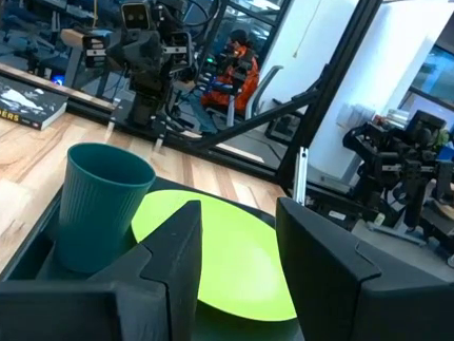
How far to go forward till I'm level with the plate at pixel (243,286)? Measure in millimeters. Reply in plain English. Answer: Around 225mm to go.
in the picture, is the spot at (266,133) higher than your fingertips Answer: Yes.
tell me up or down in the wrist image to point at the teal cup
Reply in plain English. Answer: It's down.
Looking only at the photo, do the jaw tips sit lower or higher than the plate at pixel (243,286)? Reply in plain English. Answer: The jaw tips are higher in the photo.
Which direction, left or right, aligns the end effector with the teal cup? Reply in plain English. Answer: Left, I think.
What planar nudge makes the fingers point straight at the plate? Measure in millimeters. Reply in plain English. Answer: Just 33mm right and 225mm down.
